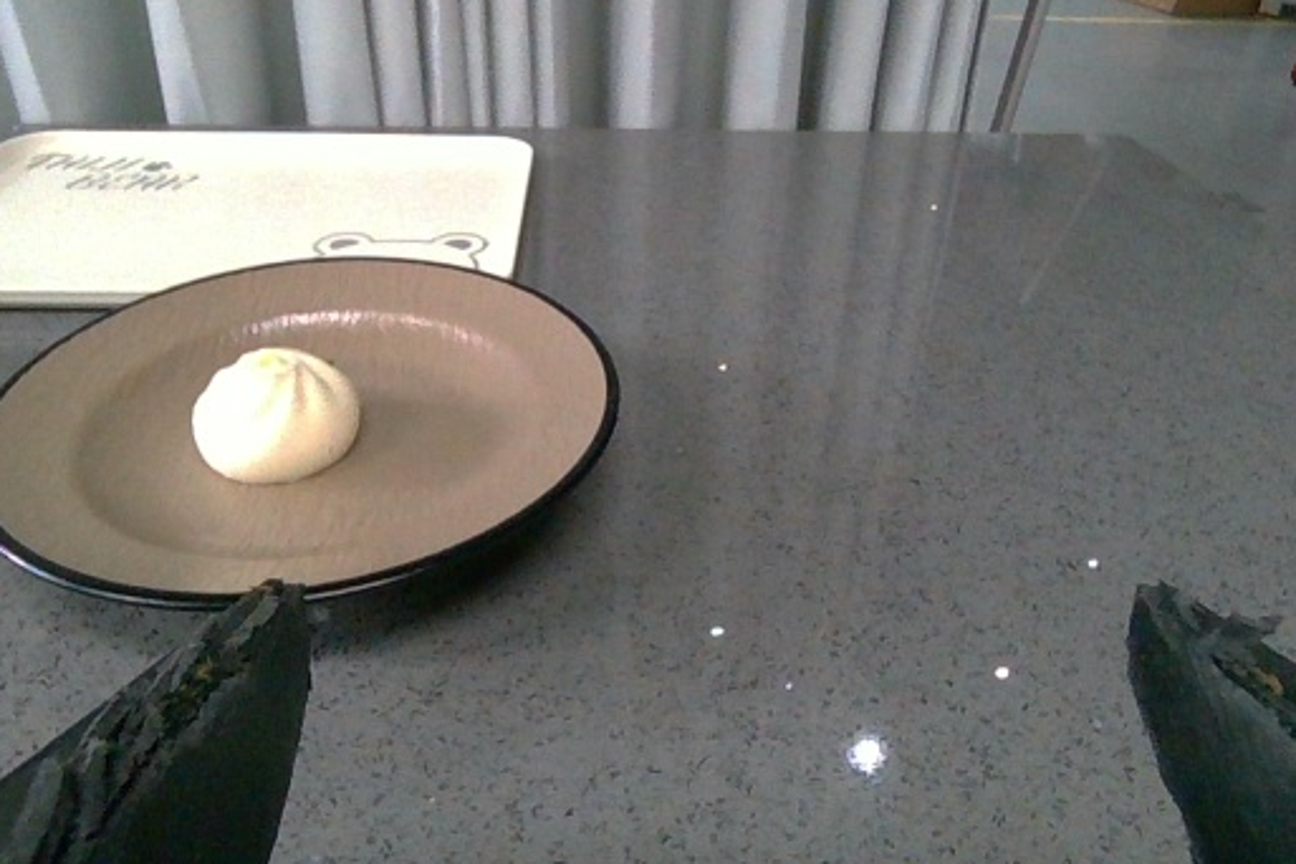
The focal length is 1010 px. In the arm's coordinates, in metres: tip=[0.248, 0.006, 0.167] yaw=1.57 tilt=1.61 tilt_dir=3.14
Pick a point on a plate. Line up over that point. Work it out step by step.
Plate: pixel (488, 387)
Going straight down, the gripper lands: below the image
Error right in the image ~ -0.061 m
Error up in the image ~ 0.284 m
Image right, in the arm's axes = (cos(yaw), sin(yaw)) = (cos(1.57), sin(1.57)) = (0.001, 1.000)
Image up, in the arm's axes = (-sin(yaw), cos(yaw)) = (-1.000, 0.001)
Move = error right * image right + error up * image up = -0.061 * (0.001, 1.000) + 0.284 * (-1.000, 0.001) = (-0.284, -0.061) m
New position = tip + move = (0.248, 0.006) + (-0.284, -0.061) = (-0.036, -0.055) m
Length of the move = sqrt((-0.284)**2 + (-0.061)**2) = 0.290 m
Lined up to begin with (within 0.02 m)? 0.290 >= 0.02, so no
